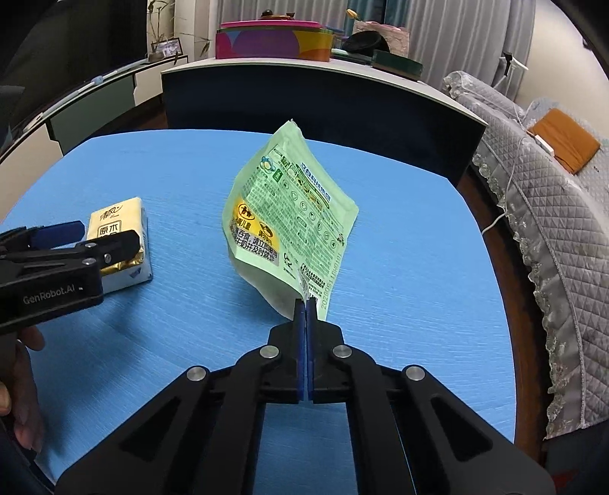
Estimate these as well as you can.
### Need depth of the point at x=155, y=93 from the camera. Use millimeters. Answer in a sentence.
The z-distance from the camera to the point at x=155, y=93 is 1021 millimeters.

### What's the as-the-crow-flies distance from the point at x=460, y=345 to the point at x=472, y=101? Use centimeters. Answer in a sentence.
The distance separating the point at x=460, y=345 and the point at x=472, y=101 is roughly 158.6 centimeters.

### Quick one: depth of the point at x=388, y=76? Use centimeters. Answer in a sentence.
From the viewpoint of this photo, the point at x=388, y=76 is 34.2 centimeters away.

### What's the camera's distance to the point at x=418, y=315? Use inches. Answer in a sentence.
The distance from the camera to the point at x=418, y=315 is 5.8 inches.

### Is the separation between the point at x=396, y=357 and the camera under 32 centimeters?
yes

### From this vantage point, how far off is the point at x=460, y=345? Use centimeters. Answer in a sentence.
Relative to the camera, the point at x=460, y=345 sits at a depth of 13.3 centimeters.

